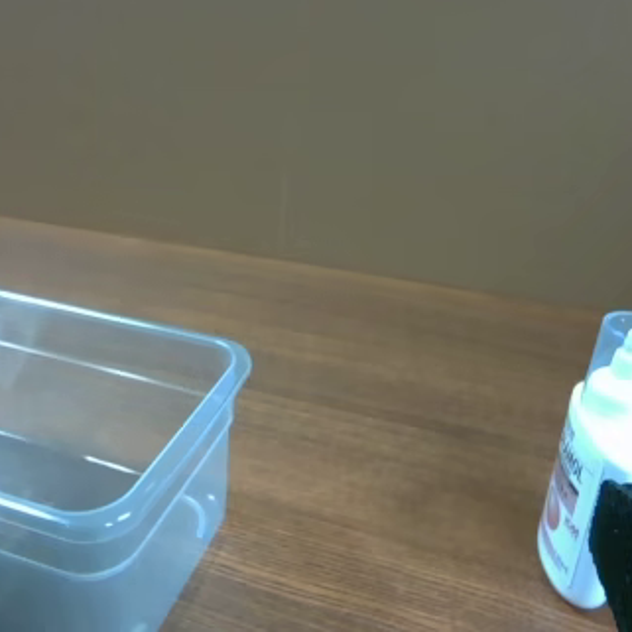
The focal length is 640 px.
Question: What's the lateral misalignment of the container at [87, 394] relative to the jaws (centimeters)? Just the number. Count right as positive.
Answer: -12.2

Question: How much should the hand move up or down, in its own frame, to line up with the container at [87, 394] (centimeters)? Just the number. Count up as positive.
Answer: -13.7

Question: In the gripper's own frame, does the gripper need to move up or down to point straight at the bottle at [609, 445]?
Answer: down

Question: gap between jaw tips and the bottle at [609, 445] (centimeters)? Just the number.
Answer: 21.7

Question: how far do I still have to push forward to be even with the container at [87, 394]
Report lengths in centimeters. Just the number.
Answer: 22.3

